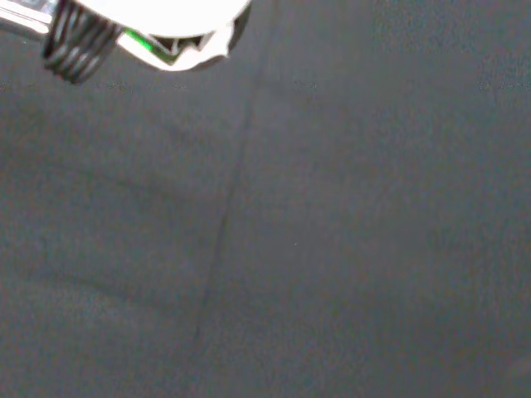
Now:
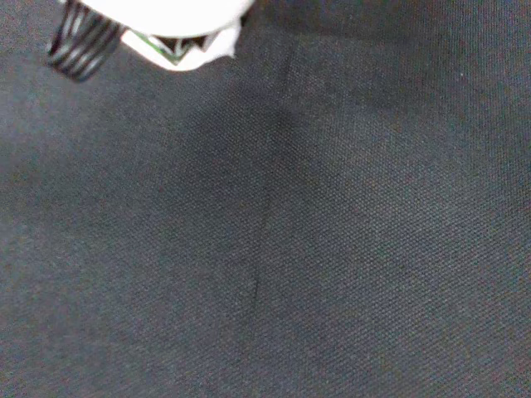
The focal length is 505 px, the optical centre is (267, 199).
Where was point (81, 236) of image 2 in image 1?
[122, 300]
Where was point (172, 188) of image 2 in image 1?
[164, 281]
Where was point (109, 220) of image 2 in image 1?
[135, 294]
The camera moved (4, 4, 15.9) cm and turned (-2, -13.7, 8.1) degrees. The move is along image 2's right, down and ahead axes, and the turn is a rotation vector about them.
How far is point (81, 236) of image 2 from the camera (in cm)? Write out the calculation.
Same point in image 1: (122, 300)
Lens distortion: small
Without the rotation = (122, 300) rotated by (2, 13.7, -8.1) degrees = (260, 289)
Parallax in x = 260 − 81 = 179 px
Pixels from centre = 260 − 267 = -7 px
Depth = (focal length × move right − pixels from centre × move ahead) / parallax = (505 × 4 − (-7) × 15.9) / 179 = (2020 − (-111.3)) / 179 = 2131.3 / 179 = 11.9 cm
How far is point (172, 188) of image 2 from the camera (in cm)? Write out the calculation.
Same point in image 1: (164, 281)
Lens distortion: small
Without the rotation = (164, 281) rotated by (2, 13.7, -8.1) degrees = (297, 267)
Parallax in x = 297 − 172 = 125 px
Pixels from centre = 297 − 267 = 30 px
Depth = (focal length × move right − pixels from centre × move ahead) / parallax = (505 × 4 − 30 × 15.9) / 125 = (2020 − 477) / 125 = 1543 / 125 = 12.3 cm
